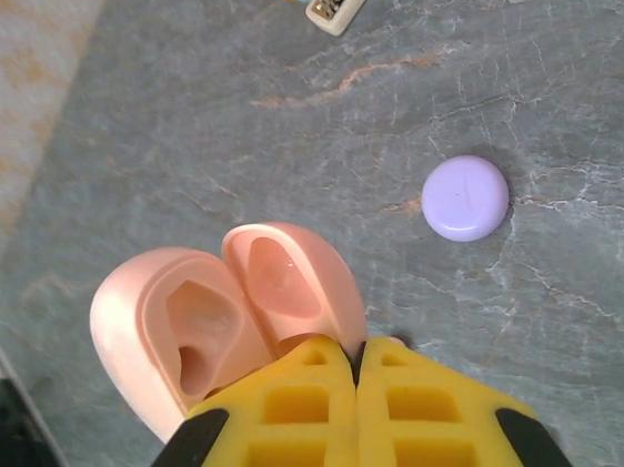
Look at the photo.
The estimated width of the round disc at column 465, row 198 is 4.9 cm.
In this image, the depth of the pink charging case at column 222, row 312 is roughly 8.3 cm.
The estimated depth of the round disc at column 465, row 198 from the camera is 23.8 cm.
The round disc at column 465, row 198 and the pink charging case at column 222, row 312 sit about 17.8 cm from each other.
